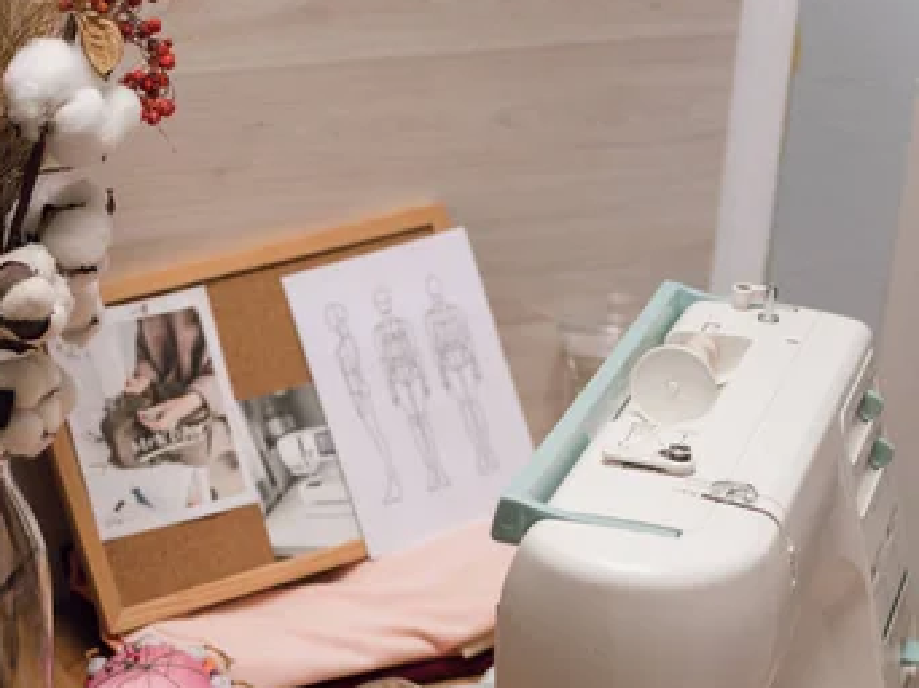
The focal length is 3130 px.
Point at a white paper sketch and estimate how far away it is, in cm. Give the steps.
Position in the image: (412, 385)
Edge pixels: (380, 251), (447, 528)
Apparent size = sqrt((447 - 380)^2 + (528 - 251)^2) = 285 px
Actual size ≈ 17.6 cm
Distance = focal length * actual size / apparent size = 3130 * 17.6 / 285 = 193.3 cm
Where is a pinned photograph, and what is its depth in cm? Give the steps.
Position in the image: (157, 420)
Edge pixels: (141, 302), (170, 522)
Apparent size = sqrt((170 - 141)^2 + (522 - 302)^2) = 222 px
Actual size ≈ 13.1 cm
Distance = focal length * actual size / apparent size = 3130 * 13.1 / 222 = 184.7 cm
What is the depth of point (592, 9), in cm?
195.6
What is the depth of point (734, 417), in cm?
148.3
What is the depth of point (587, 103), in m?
1.981
